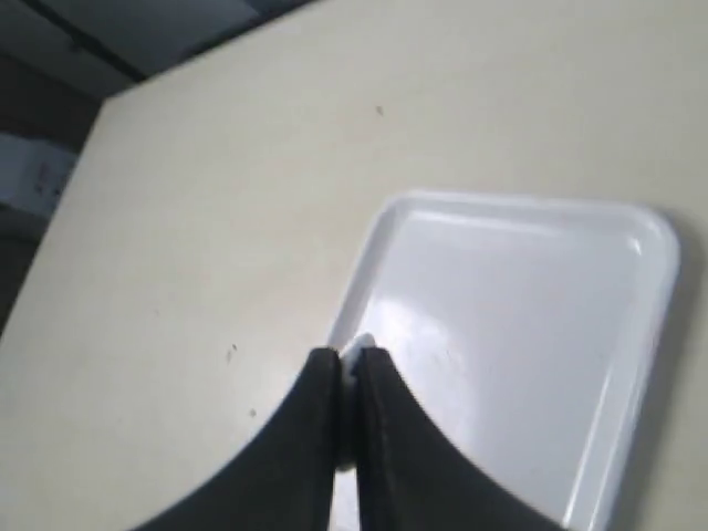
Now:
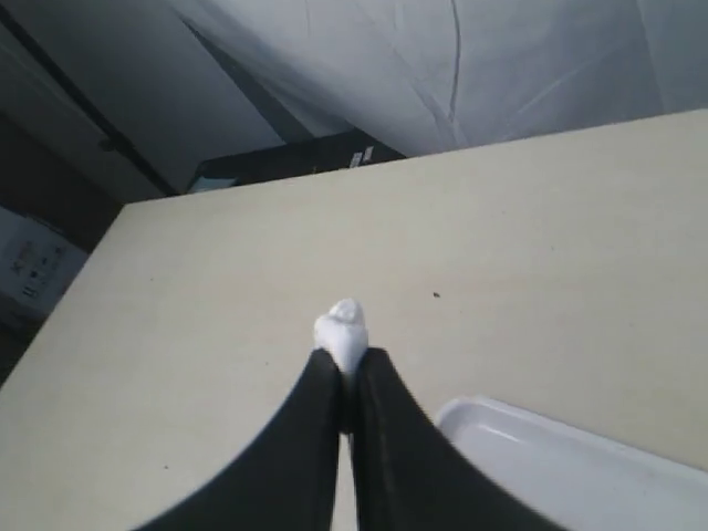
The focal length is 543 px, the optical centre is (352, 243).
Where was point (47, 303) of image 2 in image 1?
hidden
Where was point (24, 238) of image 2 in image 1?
[39, 160]
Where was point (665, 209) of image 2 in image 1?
out of view
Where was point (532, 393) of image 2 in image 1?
[463, 174]
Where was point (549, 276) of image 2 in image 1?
[480, 53]
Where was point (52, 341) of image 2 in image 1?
[62, 238]
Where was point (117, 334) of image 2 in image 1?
[111, 218]
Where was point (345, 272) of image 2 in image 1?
[294, 107]
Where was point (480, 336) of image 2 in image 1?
[416, 134]
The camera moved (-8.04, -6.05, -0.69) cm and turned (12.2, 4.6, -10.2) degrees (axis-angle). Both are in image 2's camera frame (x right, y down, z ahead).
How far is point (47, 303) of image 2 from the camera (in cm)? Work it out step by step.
In image 1: hidden, so can't triangulate
Estimated depth ~ 156.2 cm
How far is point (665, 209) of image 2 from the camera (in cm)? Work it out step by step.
In image 1: out of view, so can't triangulate
Estimated depth ~ 41.8 cm
